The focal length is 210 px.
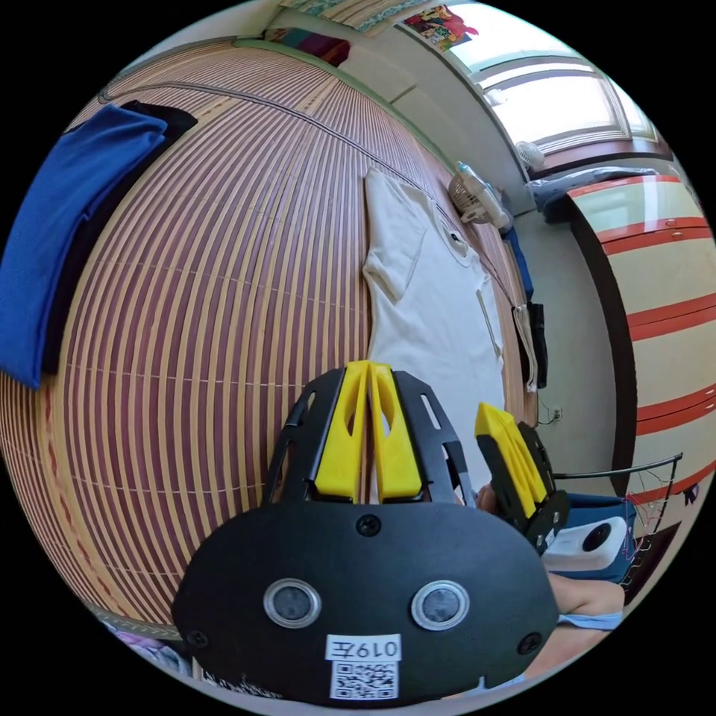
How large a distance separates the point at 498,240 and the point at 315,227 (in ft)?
6.233

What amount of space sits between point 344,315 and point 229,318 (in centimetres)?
13.3

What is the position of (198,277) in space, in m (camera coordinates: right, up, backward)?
(-0.152, 0.081, -0.151)

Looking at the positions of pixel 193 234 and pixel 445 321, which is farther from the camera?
pixel 445 321

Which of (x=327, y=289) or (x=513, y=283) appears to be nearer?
(x=327, y=289)

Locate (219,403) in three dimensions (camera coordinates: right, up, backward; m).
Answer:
(-0.123, -0.034, -0.156)

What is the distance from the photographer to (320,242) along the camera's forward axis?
24.7 centimetres

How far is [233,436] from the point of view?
15.9 centimetres

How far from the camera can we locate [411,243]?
0.356m

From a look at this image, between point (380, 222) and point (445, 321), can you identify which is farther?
point (445, 321)

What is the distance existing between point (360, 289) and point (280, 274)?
11.2 centimetres

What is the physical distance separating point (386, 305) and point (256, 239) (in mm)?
185

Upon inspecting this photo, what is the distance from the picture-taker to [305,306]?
0.735 feet

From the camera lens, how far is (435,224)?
46.1 cm

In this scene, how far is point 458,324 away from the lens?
1.513 feet

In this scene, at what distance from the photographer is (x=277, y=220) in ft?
0.686

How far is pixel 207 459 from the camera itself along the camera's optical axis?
0.140m

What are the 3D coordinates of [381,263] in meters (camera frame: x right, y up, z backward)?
(0.028, 0.143, -0.278)

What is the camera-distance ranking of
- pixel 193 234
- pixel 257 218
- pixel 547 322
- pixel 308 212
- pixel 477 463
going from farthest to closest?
pixel 547 322 > pixel 477 463 > pixel 308 212 > pixel 257 218 > pixel 193 234

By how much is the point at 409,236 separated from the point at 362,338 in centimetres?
24.9

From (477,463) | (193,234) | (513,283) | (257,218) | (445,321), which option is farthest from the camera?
(513,283)

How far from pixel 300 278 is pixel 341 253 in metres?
0.080

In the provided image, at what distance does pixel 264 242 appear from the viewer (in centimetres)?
19.7
